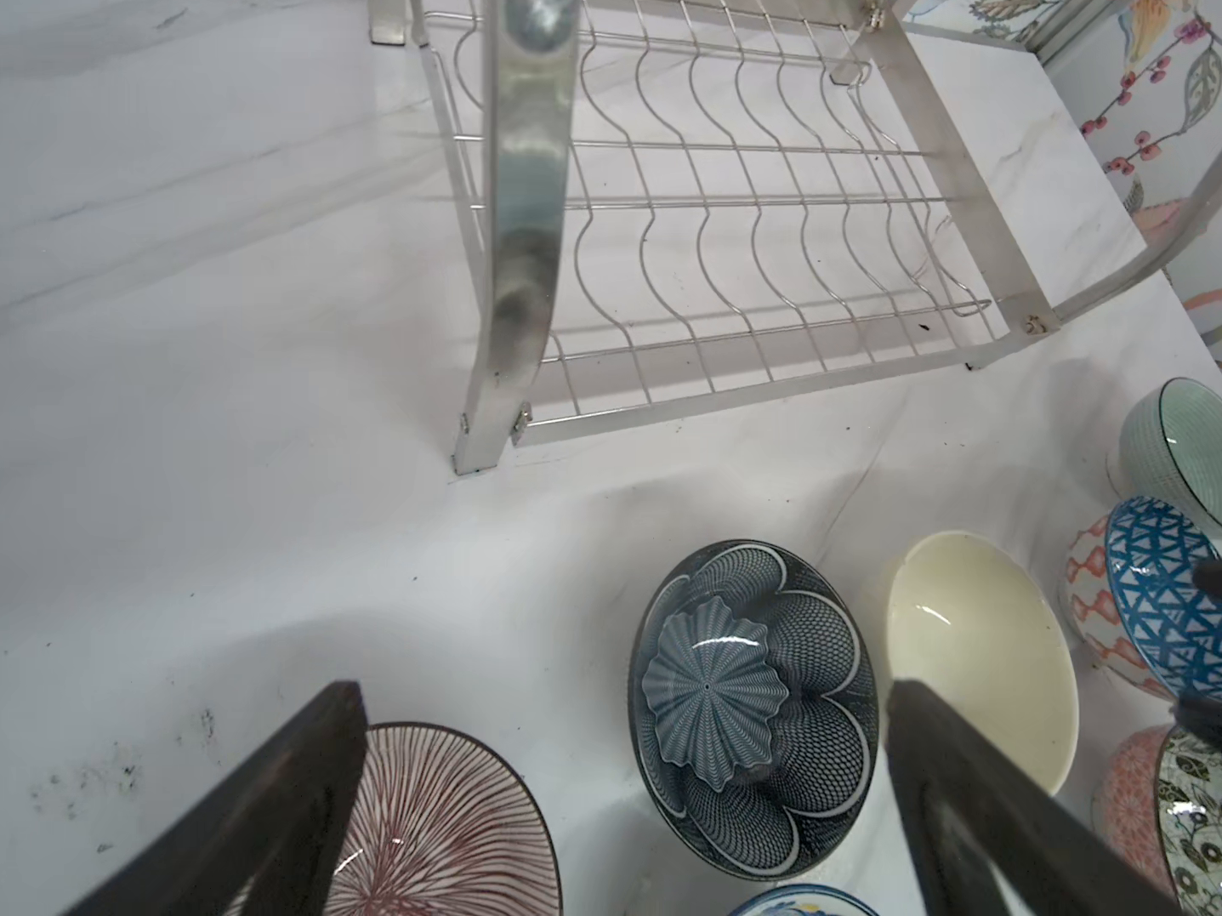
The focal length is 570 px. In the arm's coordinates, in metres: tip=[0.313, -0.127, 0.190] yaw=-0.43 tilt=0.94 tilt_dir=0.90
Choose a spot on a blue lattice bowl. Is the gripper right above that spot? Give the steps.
Blue lattice bowl: pixel (751, 673)
Going straight down, the gripper lands at: (488, 693)
Gap right in the picture ≈ 0.123 m
Gap up in the picture ≈ 0.007 m
Picture right, in the arm's axes = (cos(yaw), sin(yaw)) = (cos(-0.43), sin(-0.43)) = (0.909, -0.417)
Picture up, in the arm's axes = (-sin(yaw), cos(yaw)) = (0.417, 0.909)
Move = gap right × picture right + gap up × picture up = 0.123 × (0.909, -0.417) + 0.007 × (0.417, 0.909) = (0.115, -0.045) m
New position = tip + move = (0.313, -0.127) + (0.115, -0.045) = (0.428, -0.172) m
Distance to move = √(0.115² + (-0.045)²) = 0.123 m
Lined up (within 0.02 m)? 0.123 ≥ 0.02, so no
